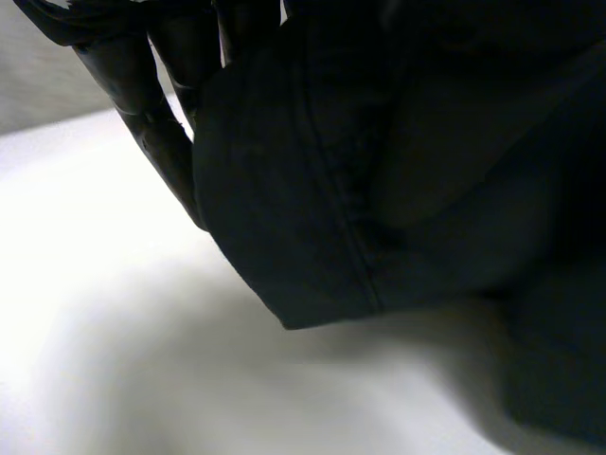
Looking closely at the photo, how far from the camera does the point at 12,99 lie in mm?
513

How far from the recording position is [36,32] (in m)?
0.508

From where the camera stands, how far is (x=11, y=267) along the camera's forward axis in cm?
27.3

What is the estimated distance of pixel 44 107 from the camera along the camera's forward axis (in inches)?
21.33

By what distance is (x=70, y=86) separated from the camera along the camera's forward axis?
55.6cm

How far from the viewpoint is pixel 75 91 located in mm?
563

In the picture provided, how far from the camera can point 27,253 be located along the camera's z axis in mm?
285

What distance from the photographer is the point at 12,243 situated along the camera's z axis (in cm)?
29.3

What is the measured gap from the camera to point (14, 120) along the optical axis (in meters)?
0.523
